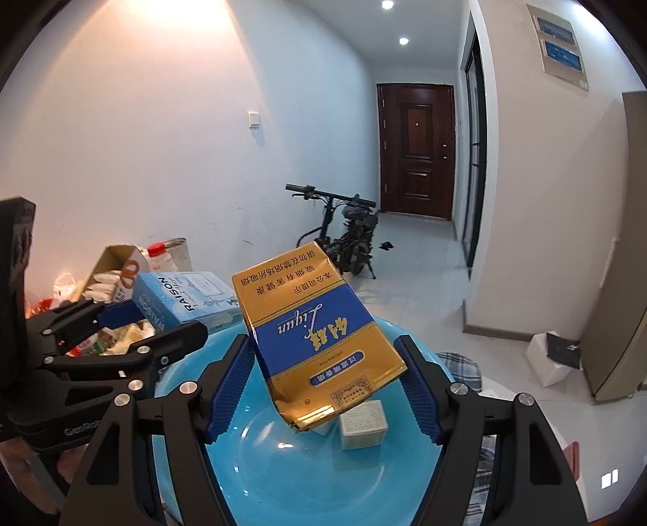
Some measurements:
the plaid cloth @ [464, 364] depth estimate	35.2 cm
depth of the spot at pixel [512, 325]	120.9 cm
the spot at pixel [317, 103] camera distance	163.4 cm
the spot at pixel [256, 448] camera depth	24.9 cm
